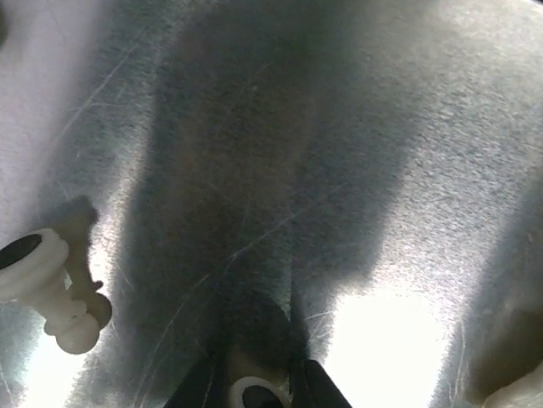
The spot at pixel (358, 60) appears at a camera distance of 8 centimeters.
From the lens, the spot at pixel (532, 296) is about 10 centimeters away.
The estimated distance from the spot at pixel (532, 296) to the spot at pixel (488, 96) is 4 centimeters.
